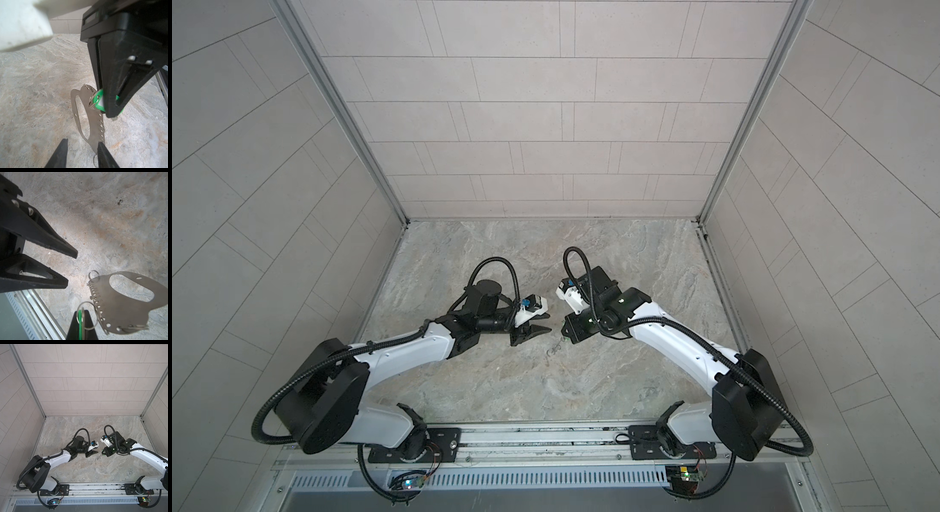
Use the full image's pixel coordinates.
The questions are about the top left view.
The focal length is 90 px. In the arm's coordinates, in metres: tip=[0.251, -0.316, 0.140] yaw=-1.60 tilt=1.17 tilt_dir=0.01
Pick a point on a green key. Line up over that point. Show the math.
Green key: at (97, 100)
Spot straight below the gripper: (87, 160)
Error right in the image ≈ 0.020 m
Error up in the image ≈ 0.033 m
Image right, in the arm's axes = (cos(yaw), sin(yaw)) = (cos(-1.60), sin(-1.60)) = (-0.029, -1.000)
Image up, in the arm's axes = (-sin(yaw), cos(yaw)) = (1.000, -0.029)
Move = error right · image right + error up · image up = 0.020 · (-0.029, -1.000) + 0.033 · (1.000, -0.029) = (0.032, -0.021) m
New position = tip + move = (0.251, -0.316) + (0.032, -0.021) = (0.283, -0.337) m
Length of the move = √(0.032² + (-0.021)²) = 0.038 m
Lined up before moving (within 0.02 m)? 0.038 ≥ 0.02, so no
